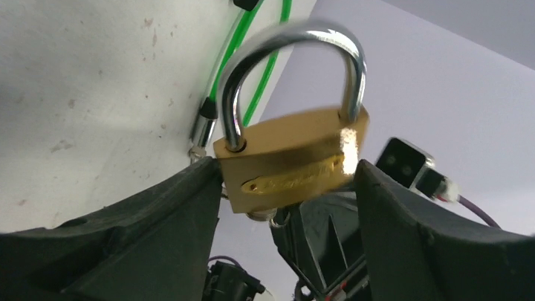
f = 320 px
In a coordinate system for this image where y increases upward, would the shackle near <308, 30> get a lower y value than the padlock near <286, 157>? no
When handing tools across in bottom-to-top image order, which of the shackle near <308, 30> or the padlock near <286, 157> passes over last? the shackle
